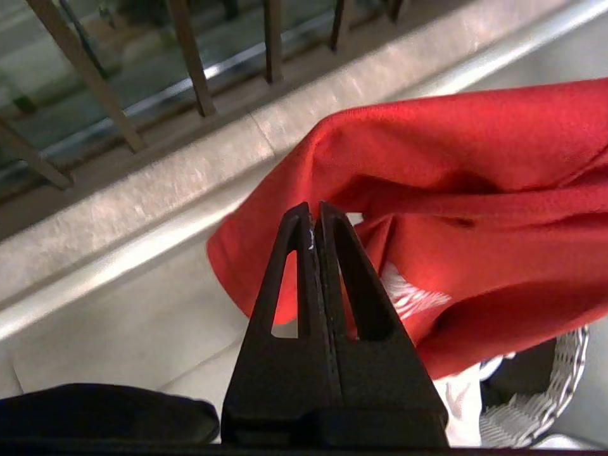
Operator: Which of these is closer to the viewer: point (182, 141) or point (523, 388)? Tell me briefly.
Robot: It looks like point (523, 388) is nearer.
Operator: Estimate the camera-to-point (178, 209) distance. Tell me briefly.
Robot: I'd say 31.0 in.
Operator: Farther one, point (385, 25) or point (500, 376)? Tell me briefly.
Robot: My answer is point (385, 25).
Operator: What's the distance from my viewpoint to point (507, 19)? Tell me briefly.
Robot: That's 41.7 in.
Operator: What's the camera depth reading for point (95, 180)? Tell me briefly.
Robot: Looks like 28.7 in.
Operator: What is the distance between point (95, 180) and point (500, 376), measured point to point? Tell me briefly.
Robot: Just about 29.9 in.
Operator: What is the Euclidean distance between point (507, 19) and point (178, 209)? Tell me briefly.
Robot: approx 37.0 in
